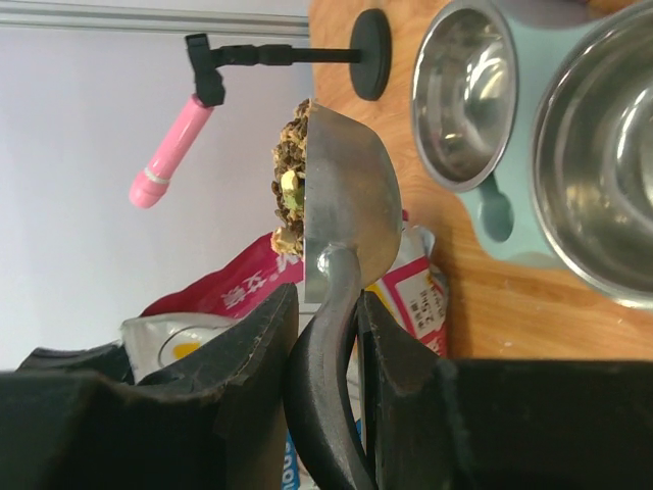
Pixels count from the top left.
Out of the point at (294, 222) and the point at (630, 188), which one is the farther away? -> My answer is the point at (630, 188).
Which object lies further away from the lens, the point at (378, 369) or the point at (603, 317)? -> Farther: the point at (603, 317)
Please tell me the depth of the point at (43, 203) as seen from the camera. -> 30.5 inches, roughly.
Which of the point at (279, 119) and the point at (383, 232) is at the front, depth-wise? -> It's the point at (383, 232).
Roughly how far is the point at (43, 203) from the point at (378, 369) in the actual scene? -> It comes to 33.9 inches.
